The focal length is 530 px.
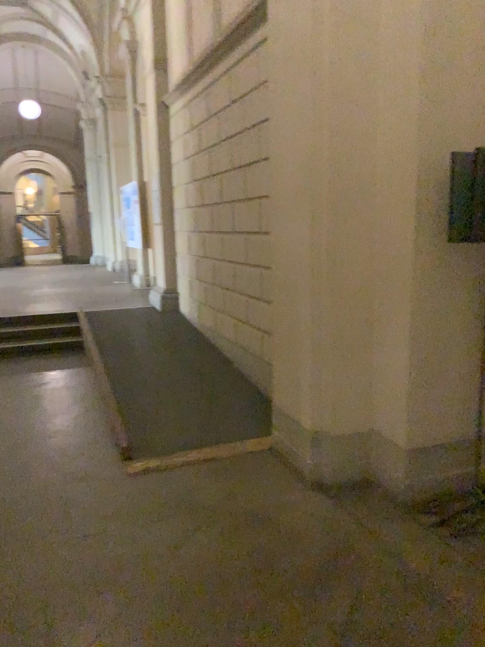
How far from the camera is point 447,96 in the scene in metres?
2.58

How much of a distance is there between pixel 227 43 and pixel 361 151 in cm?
242

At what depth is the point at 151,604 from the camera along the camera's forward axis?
2.17 metres

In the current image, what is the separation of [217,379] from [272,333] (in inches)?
62.5

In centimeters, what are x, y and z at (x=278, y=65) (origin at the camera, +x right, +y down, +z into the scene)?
(20, -138, 295)

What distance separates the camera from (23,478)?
10.7 feet

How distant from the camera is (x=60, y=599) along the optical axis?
2203 millimetres

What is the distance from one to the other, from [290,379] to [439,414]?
86 cm

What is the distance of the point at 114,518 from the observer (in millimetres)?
2793

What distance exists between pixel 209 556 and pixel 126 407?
1.94 metres

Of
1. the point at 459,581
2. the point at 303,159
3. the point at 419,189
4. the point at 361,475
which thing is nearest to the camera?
the point at 459,581

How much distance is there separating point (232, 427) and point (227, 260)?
5.59 ft

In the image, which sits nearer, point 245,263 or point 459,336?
point 459,336

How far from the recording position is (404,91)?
8.38ft

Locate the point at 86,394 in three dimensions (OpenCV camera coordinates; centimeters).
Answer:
(-140, 70, 480)

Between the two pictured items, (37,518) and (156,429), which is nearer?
(37,518)

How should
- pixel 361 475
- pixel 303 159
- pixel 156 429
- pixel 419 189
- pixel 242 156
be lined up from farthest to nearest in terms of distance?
pixel 242 156 > pixel 156 429 > pixel 361 475 > pixel 303 159 > pixel 419 189

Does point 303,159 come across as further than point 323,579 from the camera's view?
Yes

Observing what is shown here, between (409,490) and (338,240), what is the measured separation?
142 centimetres

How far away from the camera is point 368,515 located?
9.03 feet

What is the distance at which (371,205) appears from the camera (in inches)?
110

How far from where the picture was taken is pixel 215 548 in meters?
2.52

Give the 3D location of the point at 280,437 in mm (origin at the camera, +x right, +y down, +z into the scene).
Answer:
(252, 781, 3453)
